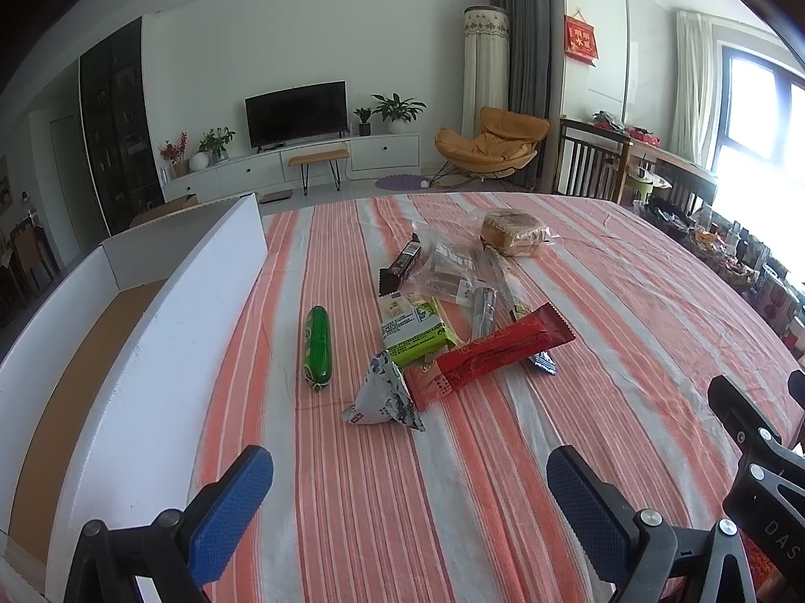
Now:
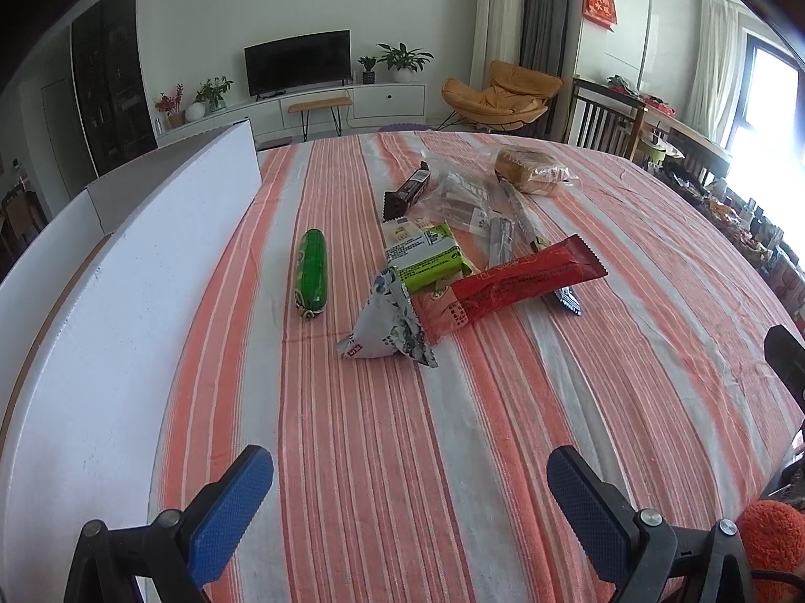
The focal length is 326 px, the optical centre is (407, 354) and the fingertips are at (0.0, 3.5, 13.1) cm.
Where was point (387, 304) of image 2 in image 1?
[381, 382]
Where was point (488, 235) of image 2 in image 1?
[472, 305]
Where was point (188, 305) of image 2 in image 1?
[210, 374]
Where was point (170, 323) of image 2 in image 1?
[196, 390]
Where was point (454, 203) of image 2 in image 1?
[442, 276]
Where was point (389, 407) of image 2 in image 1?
[386, 465]
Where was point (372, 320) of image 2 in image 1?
[370, 395]
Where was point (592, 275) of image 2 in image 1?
[561, 341]
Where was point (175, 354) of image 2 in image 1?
[201, 417]
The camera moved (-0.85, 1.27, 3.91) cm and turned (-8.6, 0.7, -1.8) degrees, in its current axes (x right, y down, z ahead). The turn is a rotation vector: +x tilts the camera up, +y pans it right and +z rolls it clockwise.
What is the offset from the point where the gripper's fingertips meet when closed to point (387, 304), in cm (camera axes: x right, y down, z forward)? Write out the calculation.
Match in image 1: (381, 382)
Lens distortion: small
Corrected for the turn = (381, 382) rotated by (8.6, -0.7, 1.8) degrees = (377, 332)
Disparity in y = 332 - 304 = 28 px
Pixels from centre = 332 - 354 = -22 px
Depth = (focal length · move down - pixels from centre · move ahead) / disparity = (326 · 1.27 - (-22) · 3.91) / 28 = (414.02 - (-86.02)) / 28 = 500.04 / 28 = 17.9 cm
Right of the camera = (x - centre x) · depth / focal length = (387 - 407) · 17.9 / 326 = -1.1 cm
Down from the camera = (y - centre y) · depth / focal length = (304 - 354) · 17.9 / 326 = -2.7 cm
From the fingertips = (right, down, depth) - fingertips = (-1.1, -2.7, 17.9) - (0.0, 3.5, 13.1) = (-1.1, -6.2, 4.8) cm
Is that point where the fingertips would close? no
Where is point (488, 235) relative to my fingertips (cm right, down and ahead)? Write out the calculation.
Match in image 1: (472, 305)
Lens distortion: too large to triangulate
Depth ≈ 27.6 cm
Right of the camera ≈ 7.4 cm
Down from the camera ≈ -10.8 cm
From the fingertips = (right, down, depth) - fingertips = (7.4, -10.8, 27.6) - (0.0, 3.5, 13.1) = (7.4, -14.3, 14.5) cm
Is that point where the fingertips would close? no
